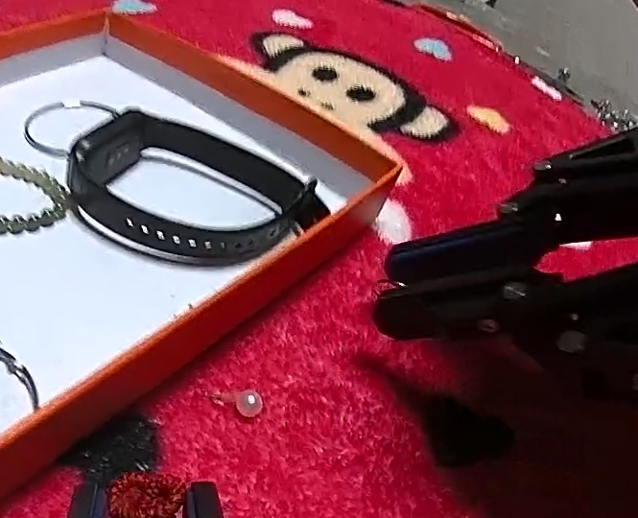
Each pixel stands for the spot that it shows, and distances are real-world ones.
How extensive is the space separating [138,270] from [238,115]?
0.118m

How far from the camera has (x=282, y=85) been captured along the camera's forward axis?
0.340 metres

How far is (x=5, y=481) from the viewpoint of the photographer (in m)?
0.118

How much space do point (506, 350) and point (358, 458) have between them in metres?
0.088

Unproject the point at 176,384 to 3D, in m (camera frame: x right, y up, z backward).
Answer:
(-0.043, -0.038, -0.171)

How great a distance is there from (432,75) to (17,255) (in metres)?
0.323

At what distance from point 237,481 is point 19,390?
0.068 meters

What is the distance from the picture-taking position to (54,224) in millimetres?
201

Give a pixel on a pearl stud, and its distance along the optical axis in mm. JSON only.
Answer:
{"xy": [248, 403], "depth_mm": 173}

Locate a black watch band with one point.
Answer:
[186, 190]

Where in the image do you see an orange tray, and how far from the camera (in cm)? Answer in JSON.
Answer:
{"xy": [248, 295], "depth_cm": 17.8}

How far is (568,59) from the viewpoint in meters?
0.644

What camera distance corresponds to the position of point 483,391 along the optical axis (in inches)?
8.19

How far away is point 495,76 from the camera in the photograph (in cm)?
45.6

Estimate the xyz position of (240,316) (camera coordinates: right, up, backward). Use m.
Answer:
(-0.024, -0.018, -0.180)

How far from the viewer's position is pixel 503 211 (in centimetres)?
19.6

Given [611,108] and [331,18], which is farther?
[611,108]

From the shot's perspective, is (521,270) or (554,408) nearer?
(521,270)

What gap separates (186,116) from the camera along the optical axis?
28.3 cm

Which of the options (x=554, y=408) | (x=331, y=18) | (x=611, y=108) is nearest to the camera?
(x=554, y=408)
